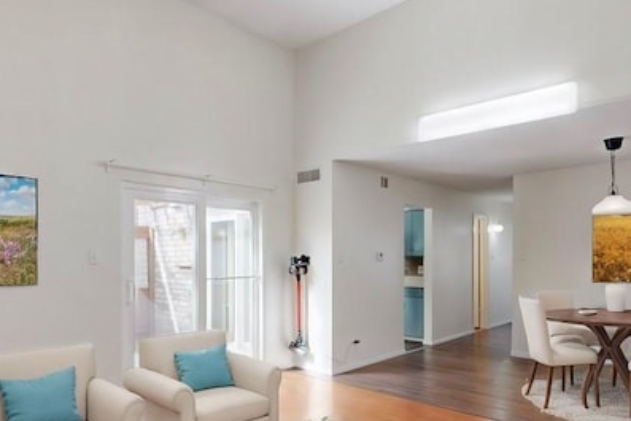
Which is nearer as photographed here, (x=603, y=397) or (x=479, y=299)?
(x=603, y=397)

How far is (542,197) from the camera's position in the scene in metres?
6.44

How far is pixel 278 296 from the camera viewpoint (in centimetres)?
600

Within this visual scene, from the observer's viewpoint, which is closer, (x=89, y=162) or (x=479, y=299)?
(x=89, y=162)

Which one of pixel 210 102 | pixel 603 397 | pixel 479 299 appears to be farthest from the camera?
pixel 479 299

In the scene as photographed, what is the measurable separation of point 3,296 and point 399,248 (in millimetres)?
4685

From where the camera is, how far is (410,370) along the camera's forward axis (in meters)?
5.72

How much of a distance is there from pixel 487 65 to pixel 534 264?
3194mm

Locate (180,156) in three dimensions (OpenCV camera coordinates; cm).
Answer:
(-139, -54, 514)

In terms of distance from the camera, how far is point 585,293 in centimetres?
591

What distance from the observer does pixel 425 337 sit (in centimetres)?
745

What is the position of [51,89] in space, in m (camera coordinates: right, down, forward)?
(-2.22, -1.00, 4.30)

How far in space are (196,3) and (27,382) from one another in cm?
413

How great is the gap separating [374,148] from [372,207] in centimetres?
121

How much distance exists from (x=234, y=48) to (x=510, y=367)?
5.09 m

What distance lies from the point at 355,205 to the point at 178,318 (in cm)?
252

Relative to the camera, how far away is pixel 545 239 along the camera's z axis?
6.34 meters

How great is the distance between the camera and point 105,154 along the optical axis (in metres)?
4.59

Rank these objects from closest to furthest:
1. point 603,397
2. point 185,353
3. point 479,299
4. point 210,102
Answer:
point 185,353
point 603,397
point 210,102
point 479,299

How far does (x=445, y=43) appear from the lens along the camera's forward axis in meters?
4.80

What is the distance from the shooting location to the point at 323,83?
6.04 meters

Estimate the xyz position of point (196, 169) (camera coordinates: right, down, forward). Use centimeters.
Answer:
(-126, -42, 528)

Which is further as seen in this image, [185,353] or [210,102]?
[210,102]
